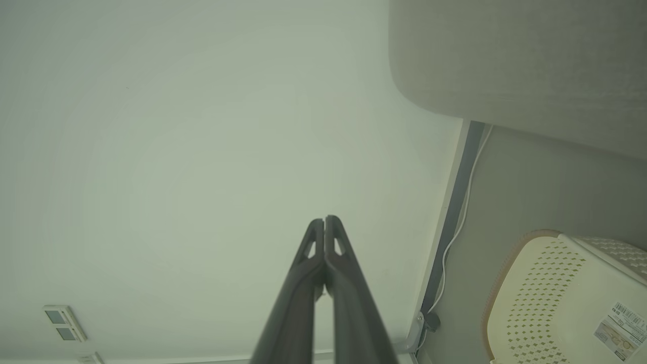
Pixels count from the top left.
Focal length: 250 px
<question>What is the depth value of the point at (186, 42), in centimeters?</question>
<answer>55.4</answer>
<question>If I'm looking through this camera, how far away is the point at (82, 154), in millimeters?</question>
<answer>615</answer>
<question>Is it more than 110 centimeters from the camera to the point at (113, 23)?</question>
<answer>Nope</answer>
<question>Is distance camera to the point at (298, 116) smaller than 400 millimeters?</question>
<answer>Nope</answer>
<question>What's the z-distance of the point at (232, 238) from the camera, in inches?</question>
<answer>30.4</answer>
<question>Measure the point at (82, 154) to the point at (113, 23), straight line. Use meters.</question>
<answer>0.327</answer>
